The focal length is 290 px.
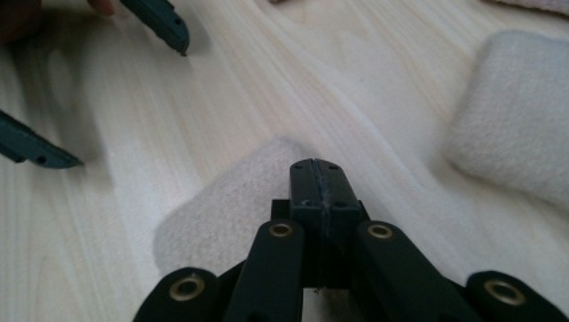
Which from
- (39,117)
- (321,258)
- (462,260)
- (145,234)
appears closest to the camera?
(321,258)

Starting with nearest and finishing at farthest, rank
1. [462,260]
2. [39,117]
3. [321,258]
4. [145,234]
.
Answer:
[321,258]
[462,260]
[145,234]
[39,117]

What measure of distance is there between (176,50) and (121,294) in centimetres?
12.6

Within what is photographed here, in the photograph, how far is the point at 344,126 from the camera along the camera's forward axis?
13.8 centimetres

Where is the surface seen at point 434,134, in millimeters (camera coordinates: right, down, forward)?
(68, -12, 130)

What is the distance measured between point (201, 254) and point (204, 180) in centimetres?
3.7

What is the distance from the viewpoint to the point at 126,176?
0.478 feet

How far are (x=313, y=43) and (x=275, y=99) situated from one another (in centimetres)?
4.0

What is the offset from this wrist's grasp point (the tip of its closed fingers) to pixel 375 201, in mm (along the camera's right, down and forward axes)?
(30, 9, 11)

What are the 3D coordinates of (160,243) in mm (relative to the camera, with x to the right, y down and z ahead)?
(-55, 37, 130)

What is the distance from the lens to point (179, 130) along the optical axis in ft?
0.496

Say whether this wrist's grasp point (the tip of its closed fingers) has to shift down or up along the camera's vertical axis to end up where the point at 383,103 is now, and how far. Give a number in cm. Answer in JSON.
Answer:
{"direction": "up", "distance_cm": 3.6}

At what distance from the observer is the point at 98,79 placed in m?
0.174

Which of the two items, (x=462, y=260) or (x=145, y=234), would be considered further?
(x=145, y=234)

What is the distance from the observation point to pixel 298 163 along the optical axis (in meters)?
0.110

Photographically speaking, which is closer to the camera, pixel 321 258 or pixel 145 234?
pixel 321 258

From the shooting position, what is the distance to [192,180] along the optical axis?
5.49 inches

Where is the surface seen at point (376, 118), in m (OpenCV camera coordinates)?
(0.044, -0.020, 0.137)

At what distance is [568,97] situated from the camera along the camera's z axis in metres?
0.107

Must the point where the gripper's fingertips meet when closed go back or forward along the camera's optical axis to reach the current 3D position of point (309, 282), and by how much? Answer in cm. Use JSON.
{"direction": "back", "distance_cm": 3.2}

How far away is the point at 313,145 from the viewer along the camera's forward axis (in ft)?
0.449

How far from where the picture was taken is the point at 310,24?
0.165 m

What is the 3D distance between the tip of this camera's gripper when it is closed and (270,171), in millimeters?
28

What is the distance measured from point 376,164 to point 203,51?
0.117 m

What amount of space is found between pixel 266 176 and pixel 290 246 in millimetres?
70

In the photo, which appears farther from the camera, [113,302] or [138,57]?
[138,57]

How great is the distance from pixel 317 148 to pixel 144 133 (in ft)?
0.301
